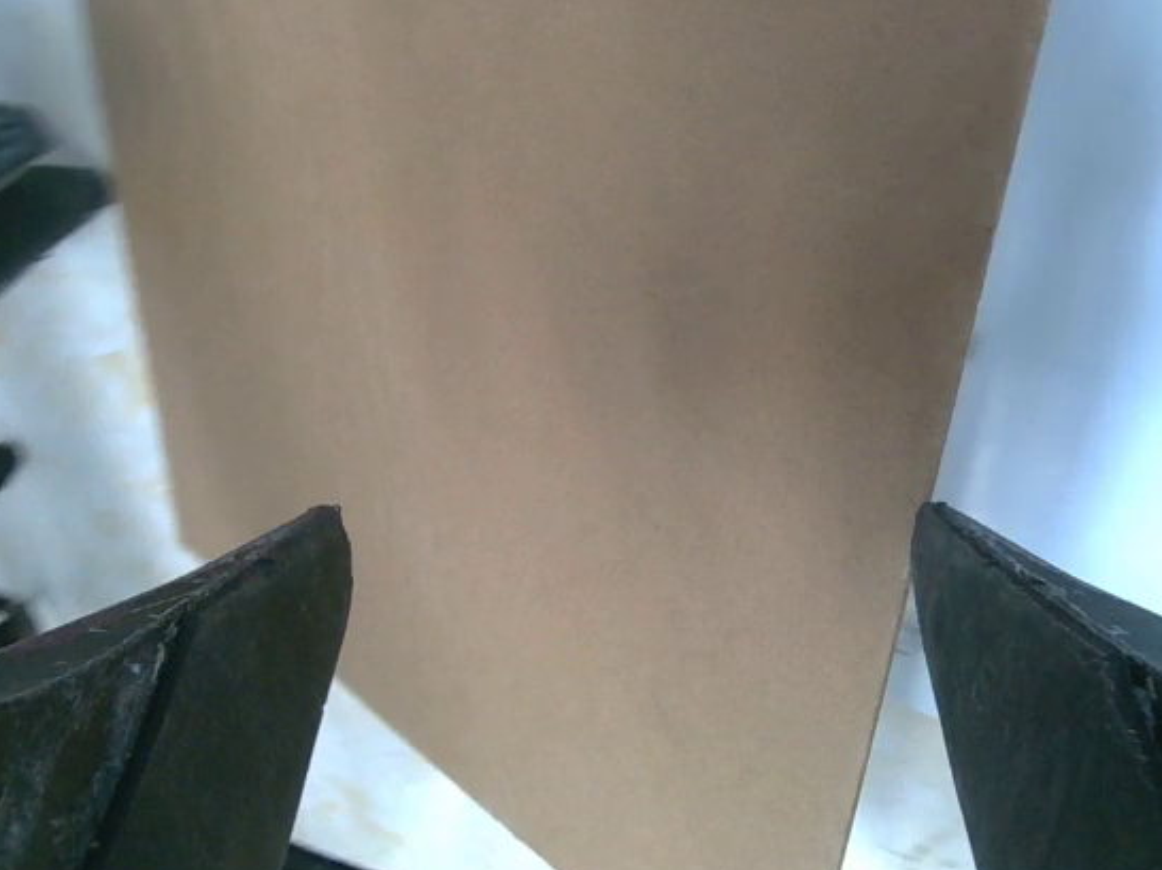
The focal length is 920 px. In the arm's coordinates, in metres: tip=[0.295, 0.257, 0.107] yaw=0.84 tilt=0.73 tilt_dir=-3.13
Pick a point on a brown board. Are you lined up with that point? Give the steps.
Brown board: at (567, 135)
Where the gripper would land, going straight down: (781, 403)
Error right in the image ≈ -0.055 m
Error up in the image ≈ 0.054 m
Image right, in the arm's axes = (cos(yaw), sin(yaw)) = (cos(0.84), sin(0.84)) = (0.667, 0.745)
Image up, in the arm's axes = (-sin(yaw), cos(yaw)) = (-0.745, 0.667)
Move = error right × image right + error up × image up = -0.055 × (0.667, 0.745) + 0.054 × (-0.745, 0.667) = (-0.077, -0.005) m
Goal = tip + move = (0.295, 0.257) + (-0.077, -0.005) = (0.218, 0.252) m
Length of the move = √((-0.077)² + (-0.005)²) = 0.077 m
Lined up (within 0.02 m)? 0.077 ≥ 0.02, so no
